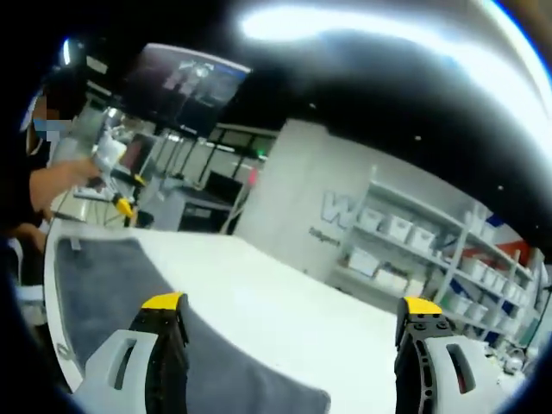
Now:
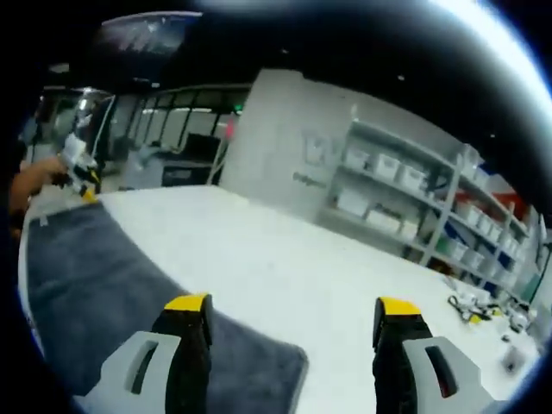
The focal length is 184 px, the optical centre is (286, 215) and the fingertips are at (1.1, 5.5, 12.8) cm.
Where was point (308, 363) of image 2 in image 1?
[330, 402]
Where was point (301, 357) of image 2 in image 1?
[325, 397]
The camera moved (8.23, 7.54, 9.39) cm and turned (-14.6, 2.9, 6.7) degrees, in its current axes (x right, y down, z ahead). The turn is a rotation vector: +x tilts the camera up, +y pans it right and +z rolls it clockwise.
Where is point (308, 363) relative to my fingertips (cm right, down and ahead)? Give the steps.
In image 1: (330, 402)
Lens distortion: too large to triangulate
Depth by eye ≈ 19.7 cm
Right of the camera ≈ 3.2 cm
Down from the camera ≈ 21.2 cm
From the fingertips = (right, down, depth) - fingertips = (3.2, 21.2, 19.7) - (1.1, 5.5, 12.8) = (2.1, 15.7, 6.9) cm
Would closing now pinch that exact spot? no
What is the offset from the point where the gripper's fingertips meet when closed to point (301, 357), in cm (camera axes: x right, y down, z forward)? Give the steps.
In image 1: (325, 397)
Lens distortion: too large to triangulate
Depth by eye ≈ 21.3 cm
Right of the camera ≈ 2.2 cm
Down from the camera ≈ 21.2 cm
From the fingertips = (right, down, depth) - fingertips = (2.2, 21.2, 21.3) - (1.1, 5.5, 12.8) = (1.1, 15.7, 8.5) cm
Would closing now pinch that exact spot? no
